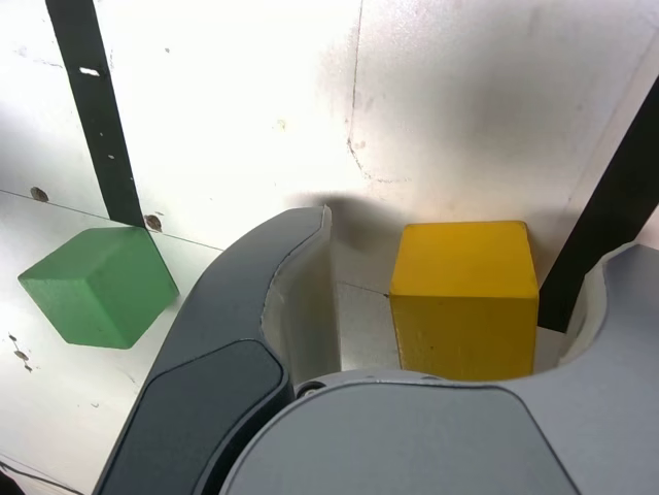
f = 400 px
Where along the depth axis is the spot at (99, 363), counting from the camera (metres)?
The camera is 0.279 m from the spot at (99, 363).
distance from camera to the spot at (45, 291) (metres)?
I'd estimate 0.168 m.
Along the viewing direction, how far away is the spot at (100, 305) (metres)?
0.165 m or so.
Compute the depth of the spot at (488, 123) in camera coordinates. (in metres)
Depth: 0.120 m.
